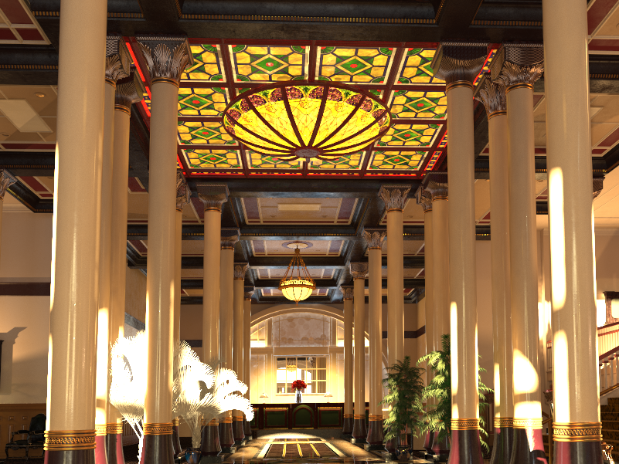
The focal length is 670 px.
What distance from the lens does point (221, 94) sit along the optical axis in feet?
37.8

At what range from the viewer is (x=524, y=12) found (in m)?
9.14

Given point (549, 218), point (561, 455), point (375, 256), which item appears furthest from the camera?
point (375, 256)

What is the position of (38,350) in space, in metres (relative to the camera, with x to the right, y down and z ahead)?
(-6.66, 2.91, 16.55)

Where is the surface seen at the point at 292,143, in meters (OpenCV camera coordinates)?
(-0.31, -1.47, 12.00)

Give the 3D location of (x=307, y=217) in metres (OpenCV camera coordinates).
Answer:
(-0.07, -0.36, 18.29)

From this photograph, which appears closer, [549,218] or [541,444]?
[549,218]

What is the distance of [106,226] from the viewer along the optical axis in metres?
8.84

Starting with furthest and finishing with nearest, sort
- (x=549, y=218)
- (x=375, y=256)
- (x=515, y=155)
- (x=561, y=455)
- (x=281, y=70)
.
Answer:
(x=375, y=256) → (x=281, y=70) → (x=515, y=155) → (x=549, y=218) → (x=561, y=455)

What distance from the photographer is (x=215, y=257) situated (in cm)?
1447

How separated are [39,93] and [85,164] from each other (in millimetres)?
6861

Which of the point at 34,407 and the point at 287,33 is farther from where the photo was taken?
the point at 34,407

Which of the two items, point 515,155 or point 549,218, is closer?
point 549,218

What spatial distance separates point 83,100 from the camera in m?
5.51

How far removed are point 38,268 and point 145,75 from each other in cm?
825

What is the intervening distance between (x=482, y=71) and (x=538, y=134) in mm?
2944

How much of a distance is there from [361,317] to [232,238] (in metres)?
5.86

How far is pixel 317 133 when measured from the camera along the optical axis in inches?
462

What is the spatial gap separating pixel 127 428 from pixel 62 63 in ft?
59.5

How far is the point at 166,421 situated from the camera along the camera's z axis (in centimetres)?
820

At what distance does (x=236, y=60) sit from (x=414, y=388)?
6.78m

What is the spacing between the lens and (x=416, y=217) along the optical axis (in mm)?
18350

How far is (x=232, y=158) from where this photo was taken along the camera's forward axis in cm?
1420
